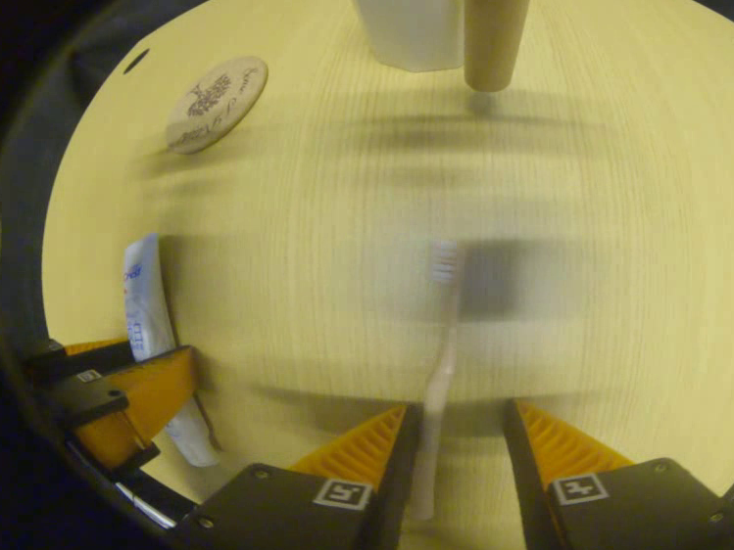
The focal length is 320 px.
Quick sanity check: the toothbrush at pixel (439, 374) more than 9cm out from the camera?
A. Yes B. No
A
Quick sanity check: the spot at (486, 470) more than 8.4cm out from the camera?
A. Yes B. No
A
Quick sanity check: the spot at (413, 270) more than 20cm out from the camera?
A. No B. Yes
A
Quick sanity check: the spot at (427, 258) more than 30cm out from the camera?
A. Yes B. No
B
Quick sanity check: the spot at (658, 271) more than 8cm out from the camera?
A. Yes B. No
A
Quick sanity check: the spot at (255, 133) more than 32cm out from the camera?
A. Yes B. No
B
